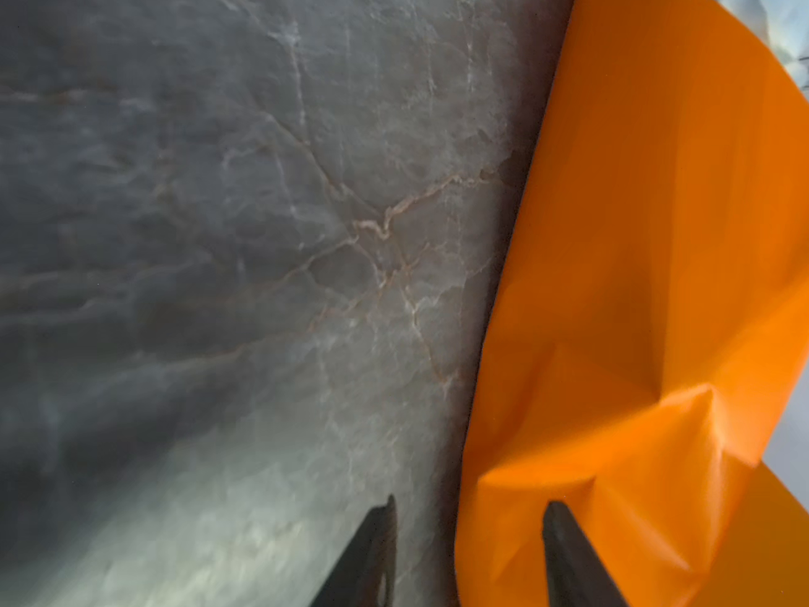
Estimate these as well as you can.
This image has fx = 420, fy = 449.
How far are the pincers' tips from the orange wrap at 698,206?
About 0.110 m.
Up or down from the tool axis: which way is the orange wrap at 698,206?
Up.
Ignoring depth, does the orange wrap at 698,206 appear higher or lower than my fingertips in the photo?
Higher.
